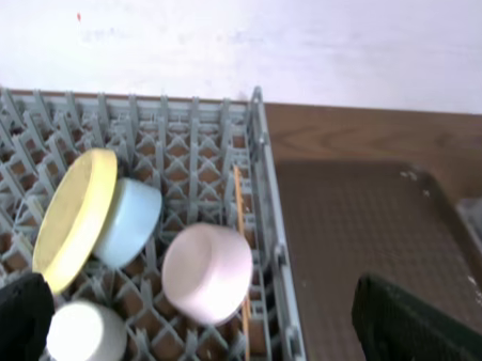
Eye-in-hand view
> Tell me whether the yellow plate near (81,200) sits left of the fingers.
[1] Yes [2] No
[1]
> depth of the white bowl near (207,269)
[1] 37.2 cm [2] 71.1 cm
[1]
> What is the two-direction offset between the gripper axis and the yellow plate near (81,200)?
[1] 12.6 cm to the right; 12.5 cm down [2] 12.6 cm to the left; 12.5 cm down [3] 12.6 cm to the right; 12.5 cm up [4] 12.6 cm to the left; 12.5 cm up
[2]
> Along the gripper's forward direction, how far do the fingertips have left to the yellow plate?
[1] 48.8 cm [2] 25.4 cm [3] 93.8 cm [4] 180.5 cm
[2]
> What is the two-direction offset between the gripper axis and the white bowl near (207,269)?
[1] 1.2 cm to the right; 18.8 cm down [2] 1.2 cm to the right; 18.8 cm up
[1]
